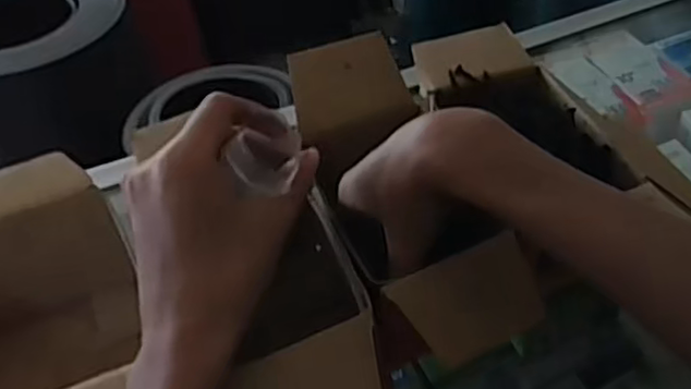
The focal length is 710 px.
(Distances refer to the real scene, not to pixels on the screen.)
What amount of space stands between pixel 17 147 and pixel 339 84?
65.6 cm

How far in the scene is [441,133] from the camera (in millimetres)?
314

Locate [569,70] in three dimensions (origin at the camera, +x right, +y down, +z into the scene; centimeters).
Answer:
(19.8, -11.0, 59.8)

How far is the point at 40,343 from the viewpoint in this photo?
44.4 cm

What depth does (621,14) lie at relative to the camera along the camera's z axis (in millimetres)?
648

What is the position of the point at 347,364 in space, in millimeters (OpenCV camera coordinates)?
(3, 77, 323)

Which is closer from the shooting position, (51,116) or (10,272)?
(10,272)

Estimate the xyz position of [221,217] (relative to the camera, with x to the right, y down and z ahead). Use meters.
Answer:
(-0.049, 0.010, 0.318)

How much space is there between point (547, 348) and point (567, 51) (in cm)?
27.7

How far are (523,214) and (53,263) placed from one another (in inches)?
10.57

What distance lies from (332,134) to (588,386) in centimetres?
27.2

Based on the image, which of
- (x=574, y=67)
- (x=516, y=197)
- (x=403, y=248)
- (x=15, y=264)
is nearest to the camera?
(x=516, y=197)

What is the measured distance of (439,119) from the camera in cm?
31.9

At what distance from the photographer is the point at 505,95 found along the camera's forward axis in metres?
0.46

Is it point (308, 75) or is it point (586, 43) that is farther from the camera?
point (586, 43)

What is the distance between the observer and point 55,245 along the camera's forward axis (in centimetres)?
42.5

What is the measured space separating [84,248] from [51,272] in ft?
0.07

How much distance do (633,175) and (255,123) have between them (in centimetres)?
21.4

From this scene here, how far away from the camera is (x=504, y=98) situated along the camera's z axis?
45.6 centimetres

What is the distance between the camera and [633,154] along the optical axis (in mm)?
507

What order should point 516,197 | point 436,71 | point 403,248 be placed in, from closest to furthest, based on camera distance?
point 516,197 < point 403,248 < point 436,71

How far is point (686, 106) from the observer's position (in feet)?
1.87

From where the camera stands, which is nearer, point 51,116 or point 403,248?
point 403,248
